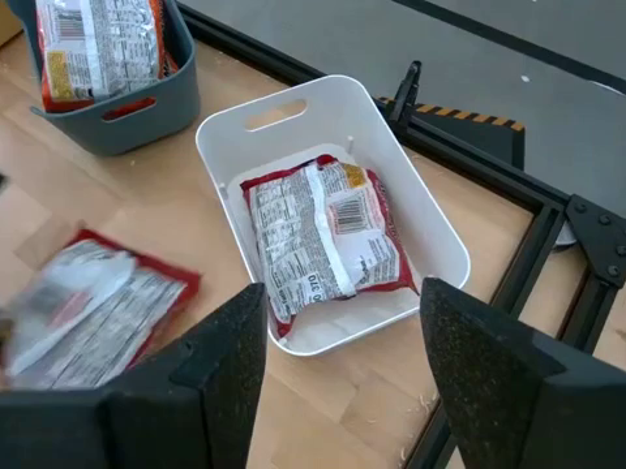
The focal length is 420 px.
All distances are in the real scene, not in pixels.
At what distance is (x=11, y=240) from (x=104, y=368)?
16.7 cm

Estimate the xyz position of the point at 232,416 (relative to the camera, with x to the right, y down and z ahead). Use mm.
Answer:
(-15, 34, 79)

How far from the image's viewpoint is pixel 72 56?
0.353 metres

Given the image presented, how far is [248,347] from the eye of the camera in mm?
88

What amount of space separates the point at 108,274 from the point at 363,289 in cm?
19.3

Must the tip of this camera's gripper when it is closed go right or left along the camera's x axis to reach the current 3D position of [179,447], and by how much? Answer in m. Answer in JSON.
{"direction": "left", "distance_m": 0.026}

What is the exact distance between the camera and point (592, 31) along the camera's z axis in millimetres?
1628

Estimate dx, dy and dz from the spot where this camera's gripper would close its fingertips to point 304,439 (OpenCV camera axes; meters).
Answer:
(-0.014, 0.131, 0.197)

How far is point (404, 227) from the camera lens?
34.5 centimetres

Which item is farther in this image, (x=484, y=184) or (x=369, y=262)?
(x=484, y=184)

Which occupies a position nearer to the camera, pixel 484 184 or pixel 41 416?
pixel 41 416

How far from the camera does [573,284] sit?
35.3cm

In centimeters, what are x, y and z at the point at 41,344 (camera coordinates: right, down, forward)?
(-19.4, 7.9, 29.4)

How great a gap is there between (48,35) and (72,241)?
6.95 inches

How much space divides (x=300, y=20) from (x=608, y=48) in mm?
1159

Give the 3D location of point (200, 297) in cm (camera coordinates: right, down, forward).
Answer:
(-9.4, 5.2, 34.9)

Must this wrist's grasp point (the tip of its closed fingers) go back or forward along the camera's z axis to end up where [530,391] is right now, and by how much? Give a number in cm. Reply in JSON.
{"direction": "back", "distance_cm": 5.0}

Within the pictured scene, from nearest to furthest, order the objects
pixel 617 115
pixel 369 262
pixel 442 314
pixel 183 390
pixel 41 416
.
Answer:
pixel 41 416
pixel 183 390
pixel 442 314
pixel 369 262
pixel 617 115

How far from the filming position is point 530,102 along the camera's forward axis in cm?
148.9

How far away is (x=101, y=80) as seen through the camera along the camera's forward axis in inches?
14.27

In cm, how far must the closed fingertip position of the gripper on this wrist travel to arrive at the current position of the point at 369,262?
19.9

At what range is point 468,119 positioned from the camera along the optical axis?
144.4 cm

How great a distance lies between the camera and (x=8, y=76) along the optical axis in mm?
449

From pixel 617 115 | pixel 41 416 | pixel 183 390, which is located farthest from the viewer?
pixel 617 115

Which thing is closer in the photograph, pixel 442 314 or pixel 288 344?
pixel 442 314

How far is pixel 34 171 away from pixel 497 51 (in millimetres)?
1653

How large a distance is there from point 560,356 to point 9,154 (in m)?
0.491
